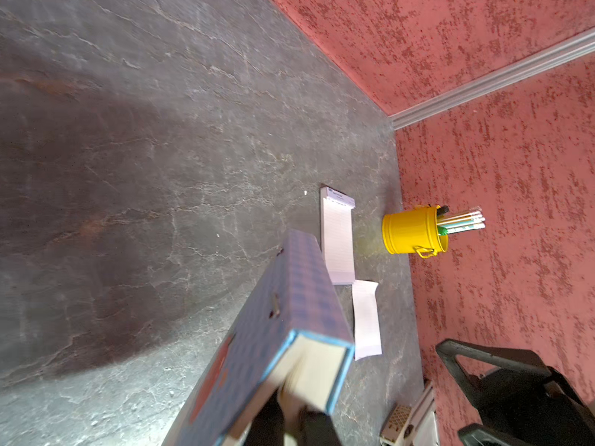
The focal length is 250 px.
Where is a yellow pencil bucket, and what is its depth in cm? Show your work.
Pixel: (410, 234)
Opposite edges: (384, 241), (437, 229)
Size in pixels = sqrt((437 - 384)**2 + (241 - 229)**2) = 54 px
Physical size ~ 11.4 cm
Depth = focal length * physical size / size in pixels = 250 * 11.4 / 54 = 52.8 cm
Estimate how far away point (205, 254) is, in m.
0.255
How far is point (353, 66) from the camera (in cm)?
58.2
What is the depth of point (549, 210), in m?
0.573
